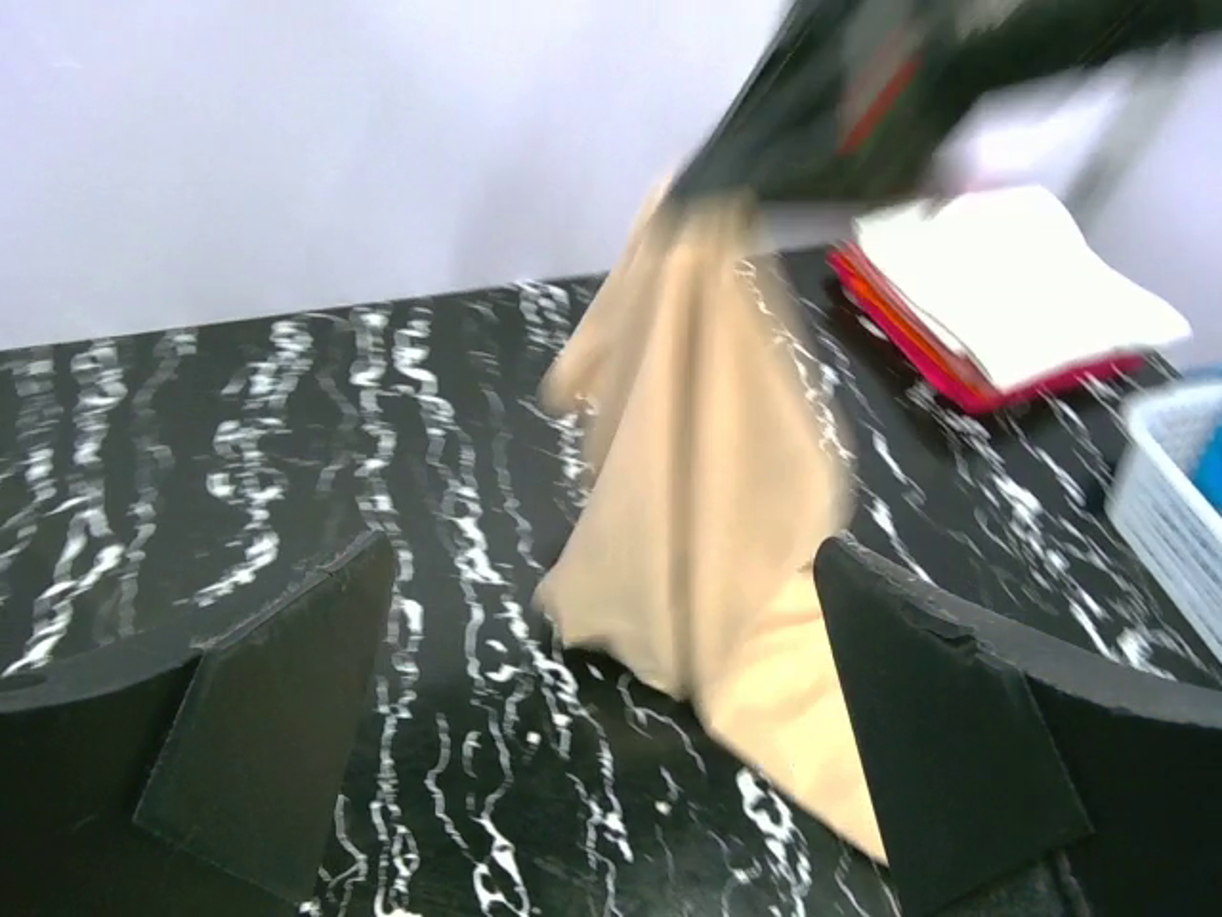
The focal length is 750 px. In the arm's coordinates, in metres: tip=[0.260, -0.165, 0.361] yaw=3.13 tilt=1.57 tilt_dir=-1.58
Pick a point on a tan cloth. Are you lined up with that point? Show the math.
Tan cloth: at (701, 358)
Spot straight below the gripper: (563, 899)
Offset right in the image: about 0.041 m
Offset up in the image: about 0.143 m
Image right, in the arm's axes = (cos(yaw), sin(yaw)) = (cos(3.13), sin(3.13)) = (-1.000, 0.012)
Image up, in the arm's axes = (-sin(yaw), cos(yaw)) = (-0.012, -1.000)
Move = offset right * image right + offset up * image up = 0.041 * (-1.000, 0.012) + 0.143 * (-0.012, -1.000) = (-0.043, -0.143) m
New position = tip + move = (0.260, -0.165) + (-0.043, -0.143) = (0.217, -0.308) m
Distance to move = sqrt((-0.043)^2 + (-0.143)^2) = 0.149 m
Lined up (within 0.02 m)? 0.149 >= 0.02, so no
